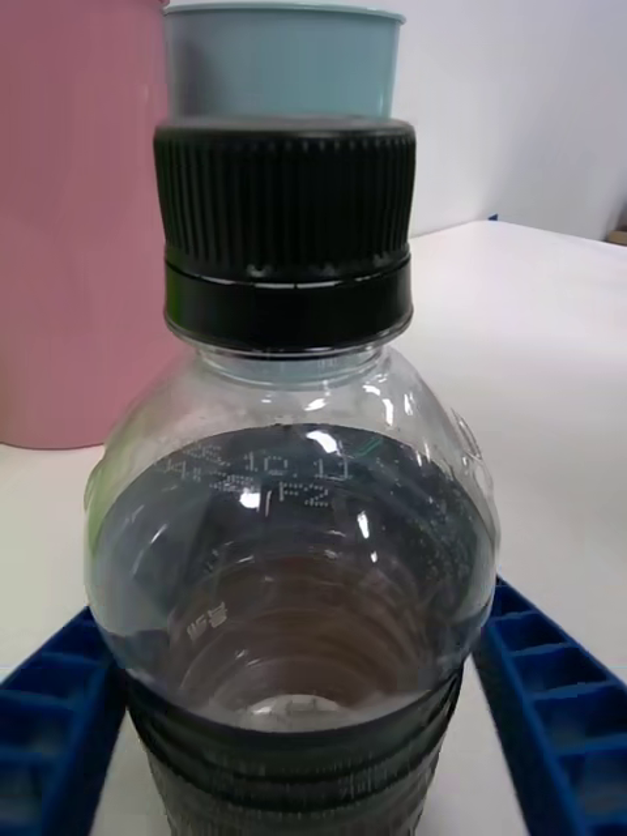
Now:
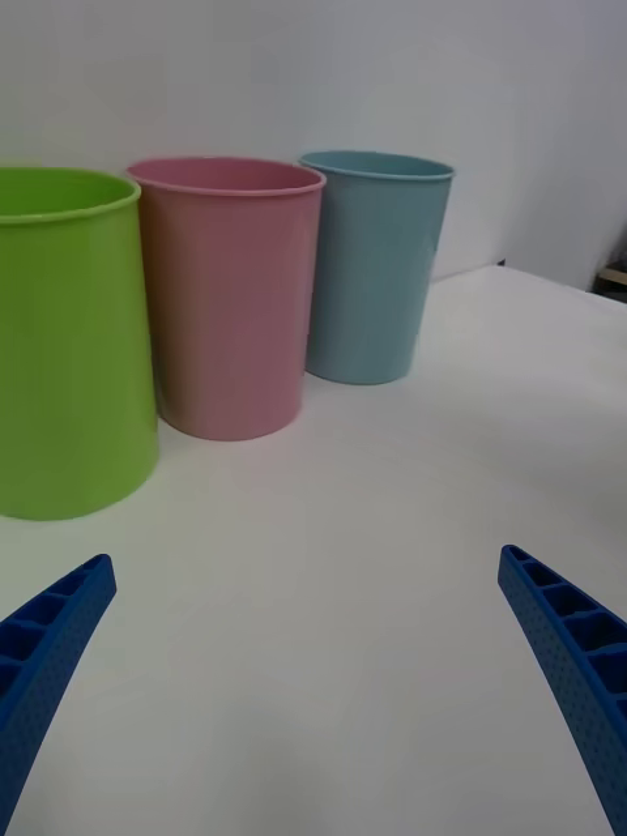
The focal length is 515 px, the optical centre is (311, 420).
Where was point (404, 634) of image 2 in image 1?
out of view
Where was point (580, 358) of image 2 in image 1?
[605, 313]
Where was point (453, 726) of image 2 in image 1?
out of view
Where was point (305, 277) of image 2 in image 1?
[142, 168]
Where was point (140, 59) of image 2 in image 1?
out of view
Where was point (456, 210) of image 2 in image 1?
[429, 143]
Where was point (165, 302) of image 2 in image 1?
out of view
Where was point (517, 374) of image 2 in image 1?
[519, 336]
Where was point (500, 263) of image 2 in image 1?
[492, 218]
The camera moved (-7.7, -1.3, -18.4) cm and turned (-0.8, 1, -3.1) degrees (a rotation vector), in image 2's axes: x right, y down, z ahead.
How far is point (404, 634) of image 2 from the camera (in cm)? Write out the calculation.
Match in image 1: out of view, so can't triangulate
Depth by eye ≈ 32.8 cm
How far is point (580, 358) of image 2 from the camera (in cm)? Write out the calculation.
Match in image 1: (605, 313)
Lens distortion: small
Without the rotation = (605, 313) rotated by (0.8, -1, 3.1) degrees = (599, 322)
Disparity in y = 322 − 358 = -36 px
Pixels from centre = 322 − 420 = -98 px
Depth = (focal length × move down − pixels from centre × move ahead) / disparity = (515 × (-1.3) − (-98) × (-18.4)) / (-36) = (-669.5 − 1803.2) / (-36) = -2472.7 / (-36) = 68.7 cm
